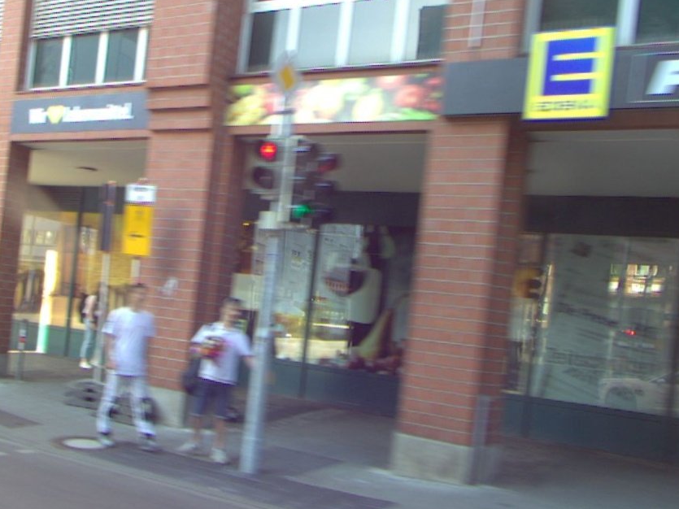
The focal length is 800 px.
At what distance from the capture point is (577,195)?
12214 millimetres

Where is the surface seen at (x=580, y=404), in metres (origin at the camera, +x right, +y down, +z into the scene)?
(3.42, 2.11, 12.09)

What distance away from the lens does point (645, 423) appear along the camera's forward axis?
11718 millimetres

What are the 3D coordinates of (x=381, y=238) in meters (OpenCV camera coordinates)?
(0.65, -0.24, 13.60)

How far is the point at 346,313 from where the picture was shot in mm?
13768

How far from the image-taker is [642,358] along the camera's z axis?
11.9 meters

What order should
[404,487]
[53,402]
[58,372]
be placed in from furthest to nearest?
[58,372]
[53,402]
[404,487]

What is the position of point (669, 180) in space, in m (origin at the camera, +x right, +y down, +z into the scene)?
(3.99, -0.85, 10.69)

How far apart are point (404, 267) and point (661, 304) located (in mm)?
3756

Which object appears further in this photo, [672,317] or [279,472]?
[672,317]

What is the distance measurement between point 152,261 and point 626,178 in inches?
240

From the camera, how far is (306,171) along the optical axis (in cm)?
809

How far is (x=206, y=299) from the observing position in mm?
10259

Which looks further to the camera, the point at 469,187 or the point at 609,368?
the point at 609,368

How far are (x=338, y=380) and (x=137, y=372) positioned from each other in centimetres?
556

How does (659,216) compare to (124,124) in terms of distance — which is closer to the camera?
(124,124)

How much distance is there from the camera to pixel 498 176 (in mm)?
8707

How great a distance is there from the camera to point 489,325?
8705 mm

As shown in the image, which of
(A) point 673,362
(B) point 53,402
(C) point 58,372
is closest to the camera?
(B) point 53,402

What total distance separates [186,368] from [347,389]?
5.49 meters

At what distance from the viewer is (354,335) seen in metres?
13.7

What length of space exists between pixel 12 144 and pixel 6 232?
4.39 ft

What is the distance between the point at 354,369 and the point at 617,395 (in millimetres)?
4006
